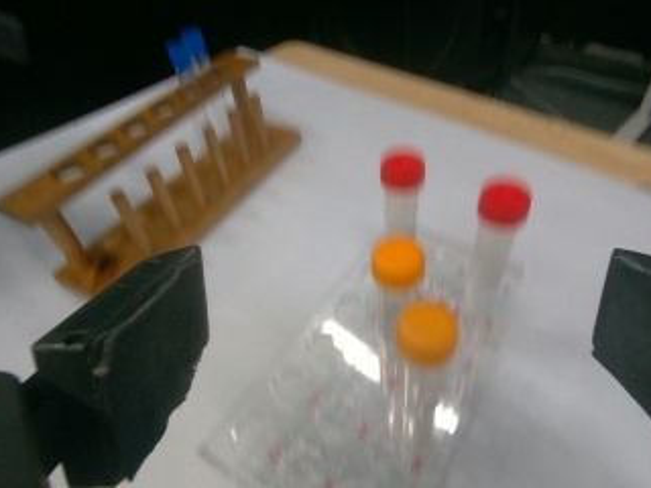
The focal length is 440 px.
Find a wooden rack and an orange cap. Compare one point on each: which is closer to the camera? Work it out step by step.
Wooden rack: pixel (163, 224), depth ~ 35.4 cm
Orange cap: pixel (426, 320), depth ~ 14.9 cm
Comparison: 14.9 < 35.4
Closer to the camera: orange cap
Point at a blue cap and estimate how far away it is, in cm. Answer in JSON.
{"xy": [192, 35], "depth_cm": 34.8}
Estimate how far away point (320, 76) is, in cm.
60.6
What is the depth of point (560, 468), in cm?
22.4
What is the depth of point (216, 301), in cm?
31.4
